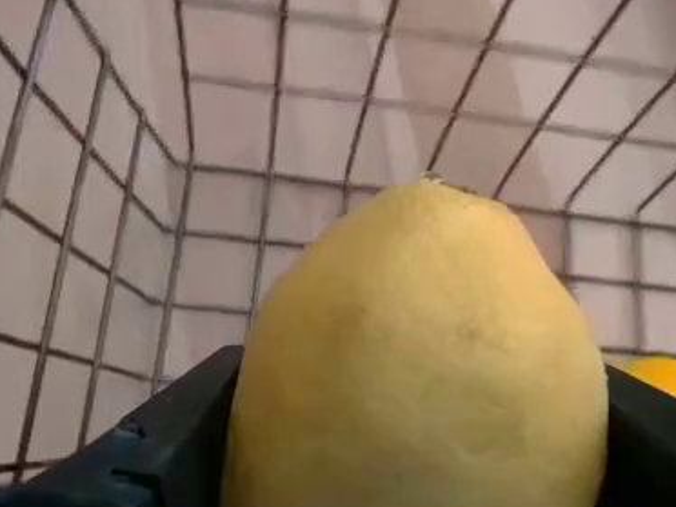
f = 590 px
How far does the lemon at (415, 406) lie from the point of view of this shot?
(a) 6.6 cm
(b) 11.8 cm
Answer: a
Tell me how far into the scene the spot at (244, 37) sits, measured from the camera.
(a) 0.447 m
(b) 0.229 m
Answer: b
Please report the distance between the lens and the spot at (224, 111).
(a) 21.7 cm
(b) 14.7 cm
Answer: a
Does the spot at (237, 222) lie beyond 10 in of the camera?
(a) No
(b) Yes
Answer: a
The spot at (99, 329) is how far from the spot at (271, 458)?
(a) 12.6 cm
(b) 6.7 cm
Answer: a
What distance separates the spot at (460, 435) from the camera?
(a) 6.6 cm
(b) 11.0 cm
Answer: a
